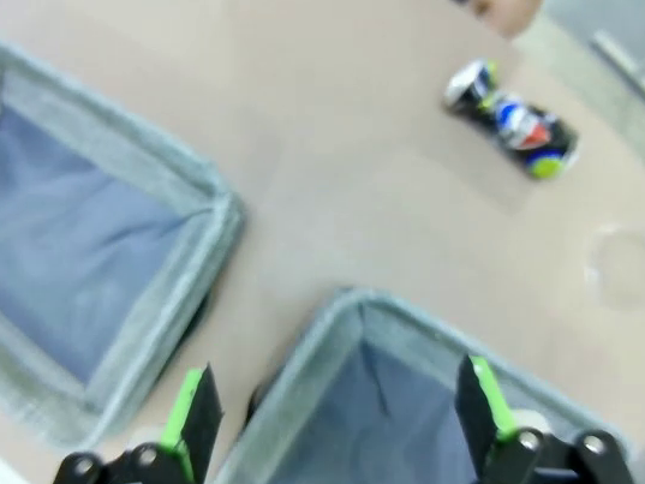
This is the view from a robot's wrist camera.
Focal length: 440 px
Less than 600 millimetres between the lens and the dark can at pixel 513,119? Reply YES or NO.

YES

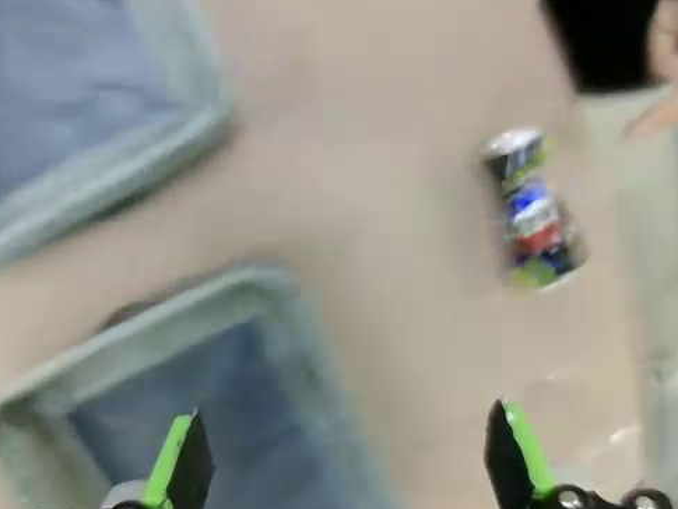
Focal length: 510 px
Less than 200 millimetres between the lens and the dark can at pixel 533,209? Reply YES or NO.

NO

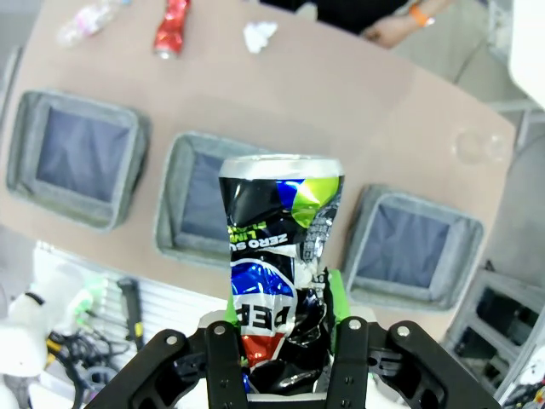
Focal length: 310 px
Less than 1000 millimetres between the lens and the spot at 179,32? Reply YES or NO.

YES

